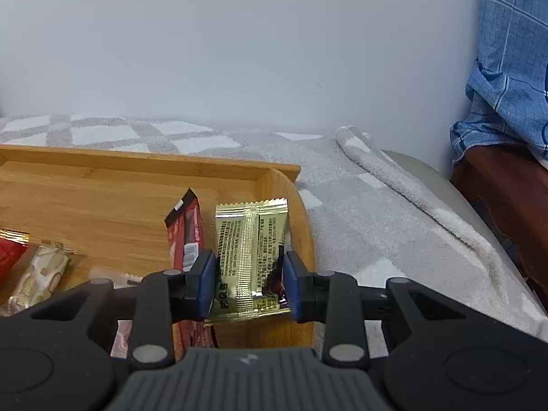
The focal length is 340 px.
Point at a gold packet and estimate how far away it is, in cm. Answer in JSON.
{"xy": [252, 258], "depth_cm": 14.3}
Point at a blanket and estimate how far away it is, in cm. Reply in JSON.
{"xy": [389, 213], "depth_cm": 32.1}
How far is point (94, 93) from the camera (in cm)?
54.7
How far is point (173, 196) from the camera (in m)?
0.296
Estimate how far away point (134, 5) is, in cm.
47.0
